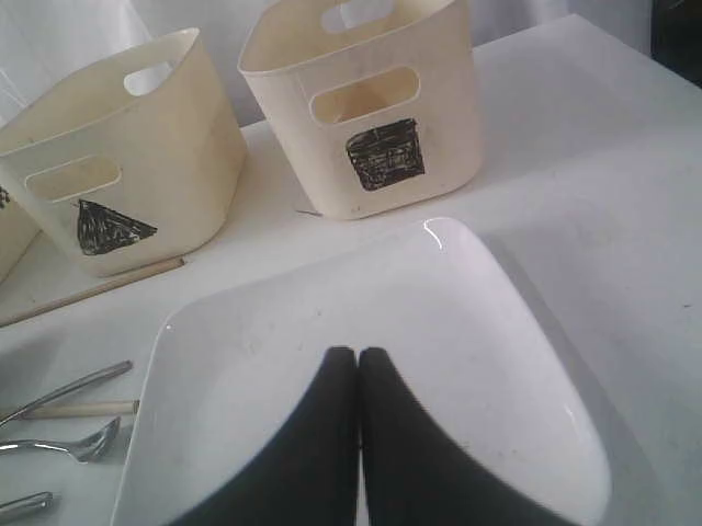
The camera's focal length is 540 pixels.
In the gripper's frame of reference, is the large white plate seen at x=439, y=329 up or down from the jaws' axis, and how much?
Down by 9.7 cm.
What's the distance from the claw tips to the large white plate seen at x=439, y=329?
22.8 cm.
